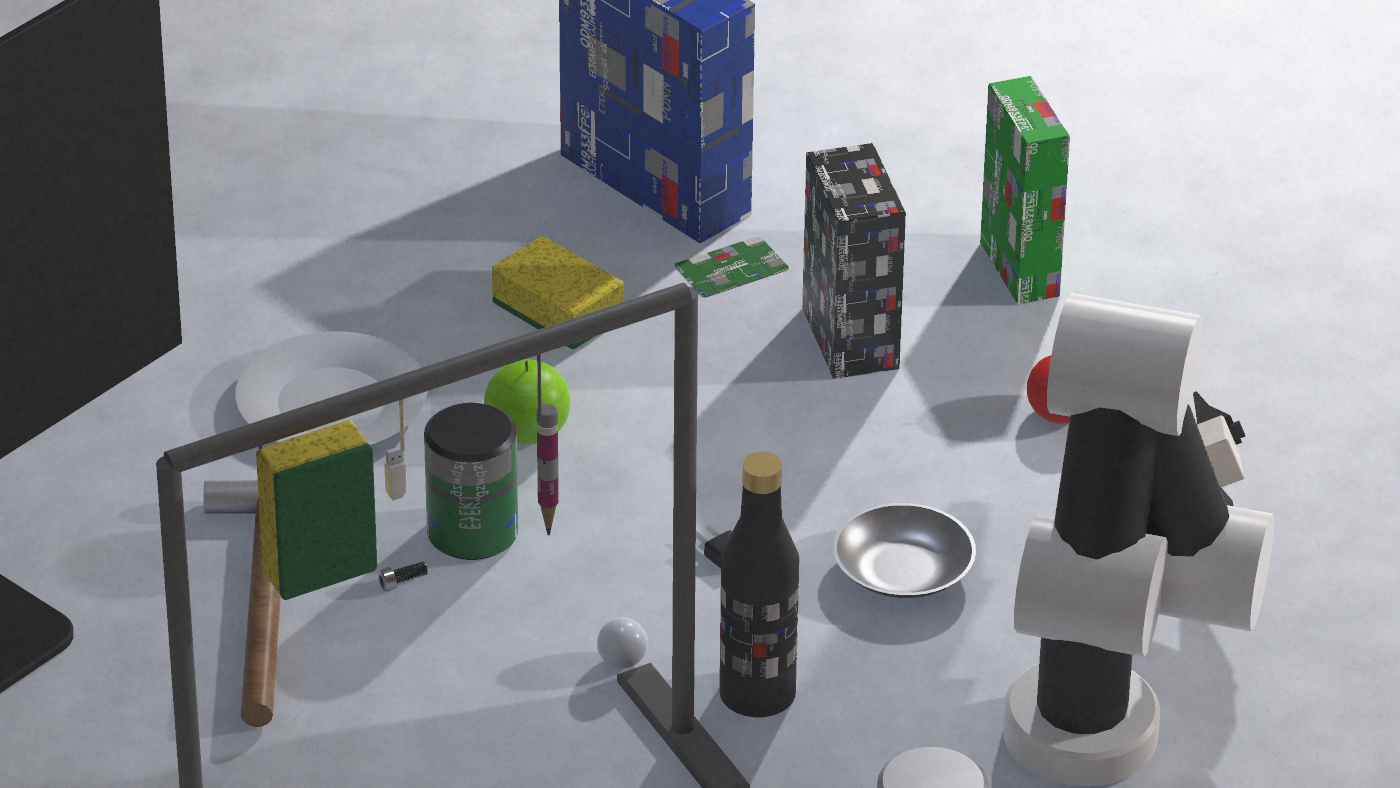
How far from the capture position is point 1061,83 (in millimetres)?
4805

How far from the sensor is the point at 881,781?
13.211 feet

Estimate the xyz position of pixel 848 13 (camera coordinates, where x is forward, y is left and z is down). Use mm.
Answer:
(4890, -137, -351)

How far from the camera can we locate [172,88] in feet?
15.708

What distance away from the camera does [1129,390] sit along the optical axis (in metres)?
3.944

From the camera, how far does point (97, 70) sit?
4040mm

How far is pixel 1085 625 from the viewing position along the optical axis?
13.075 feet

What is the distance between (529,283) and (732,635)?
1.721 ft

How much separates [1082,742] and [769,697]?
0.249m

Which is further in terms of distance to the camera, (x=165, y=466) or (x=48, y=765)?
(x=48, y=765)

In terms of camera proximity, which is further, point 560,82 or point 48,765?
point 560,82

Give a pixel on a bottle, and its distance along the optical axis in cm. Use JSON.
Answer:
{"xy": [759, 598], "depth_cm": 405.6}

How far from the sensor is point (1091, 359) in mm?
3946

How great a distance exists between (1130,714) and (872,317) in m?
0.502

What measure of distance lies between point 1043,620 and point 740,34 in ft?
2.421

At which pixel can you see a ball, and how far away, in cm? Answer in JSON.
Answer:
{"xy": [622, 643], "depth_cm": 415.0}

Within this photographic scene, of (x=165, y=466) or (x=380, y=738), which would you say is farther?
(x=380, y=738)

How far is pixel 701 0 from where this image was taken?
4507mm

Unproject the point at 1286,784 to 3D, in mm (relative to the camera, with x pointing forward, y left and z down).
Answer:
(4078, -451, 301)
